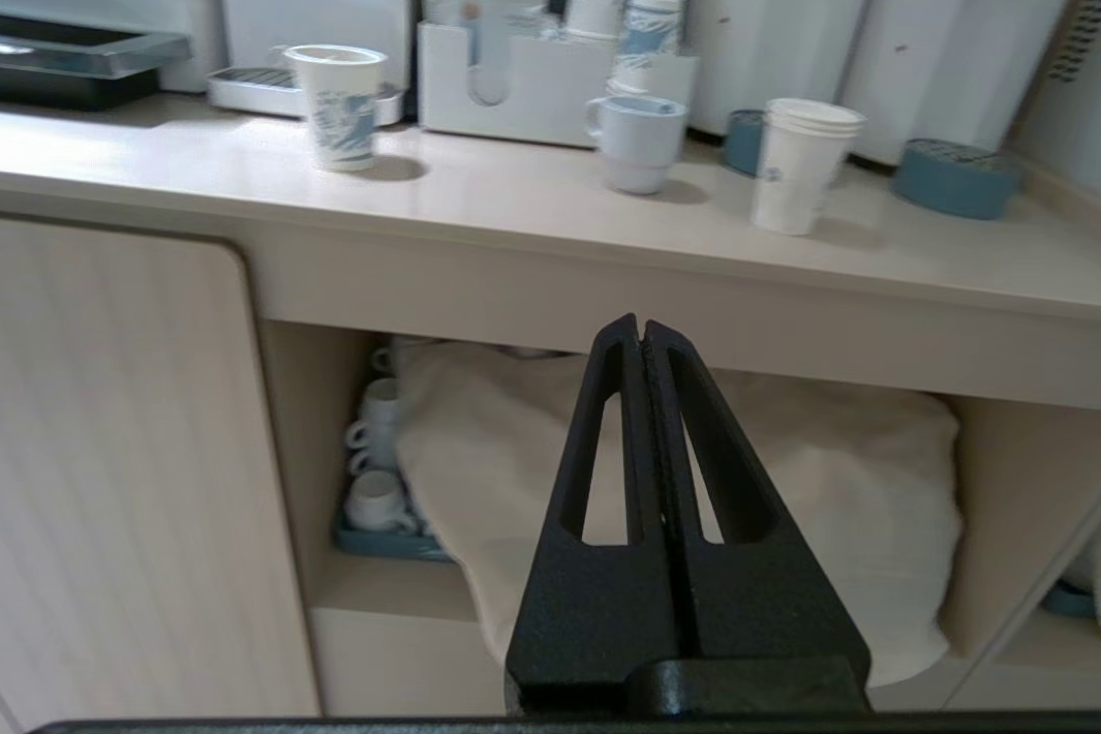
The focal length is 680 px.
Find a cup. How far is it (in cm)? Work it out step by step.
Position in the image: (635, 122)
Opposite edges: (599, 145), (681, 145)
Size in pixels = 681 − 599 = 82 px
Physical size ≈ 7.4 cm
Depth = focal length × physical size ÷ size in pixels = 680 × 7.4 ÷ 82 = 61.4 cm
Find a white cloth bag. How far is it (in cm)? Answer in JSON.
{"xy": [851, 440], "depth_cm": 81.3}
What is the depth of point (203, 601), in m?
0.745
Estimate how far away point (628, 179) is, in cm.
61.7
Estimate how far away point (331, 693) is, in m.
0.875
